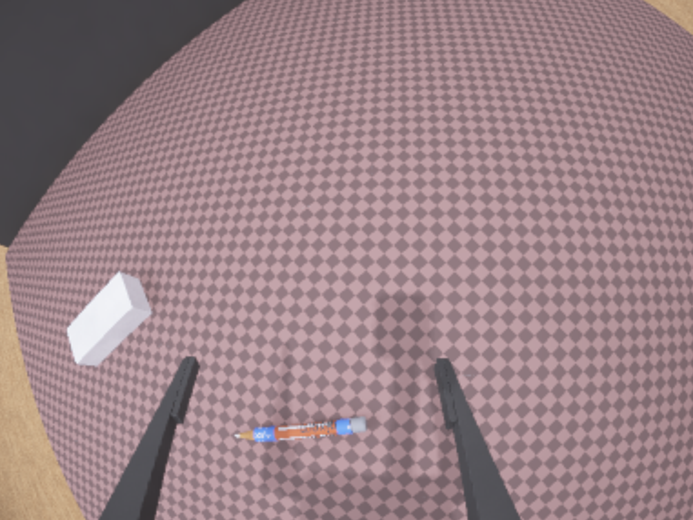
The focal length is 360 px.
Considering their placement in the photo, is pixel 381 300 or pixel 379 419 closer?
pixel 379 419

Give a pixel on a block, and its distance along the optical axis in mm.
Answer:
[108, 319], 270 mm

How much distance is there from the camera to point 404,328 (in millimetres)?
241

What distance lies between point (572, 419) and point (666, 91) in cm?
33.5

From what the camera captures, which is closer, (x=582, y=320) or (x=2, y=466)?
(x=582, y=320)

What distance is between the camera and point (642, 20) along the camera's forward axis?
27.1 cm

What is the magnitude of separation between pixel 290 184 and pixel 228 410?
7.40 inches

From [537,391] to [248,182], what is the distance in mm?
282

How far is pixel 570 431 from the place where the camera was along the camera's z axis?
7.60 inches

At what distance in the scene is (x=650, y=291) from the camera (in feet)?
0.669

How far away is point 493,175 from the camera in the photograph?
0.848 feet

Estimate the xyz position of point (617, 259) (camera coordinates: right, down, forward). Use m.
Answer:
(0.201, -0.002, 0.218)

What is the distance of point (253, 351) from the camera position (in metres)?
0.260

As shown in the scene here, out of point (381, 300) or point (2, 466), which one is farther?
point (2, 466)

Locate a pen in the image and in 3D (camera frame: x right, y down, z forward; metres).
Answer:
[306, 430], at (-0.027, 0.114, 0.224)

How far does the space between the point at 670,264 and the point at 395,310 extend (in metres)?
0.225

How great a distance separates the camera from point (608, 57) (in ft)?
0.875

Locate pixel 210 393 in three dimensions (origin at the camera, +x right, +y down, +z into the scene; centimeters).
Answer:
(-10.7, 10.4, 25.8)

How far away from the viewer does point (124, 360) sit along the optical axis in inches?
11.22
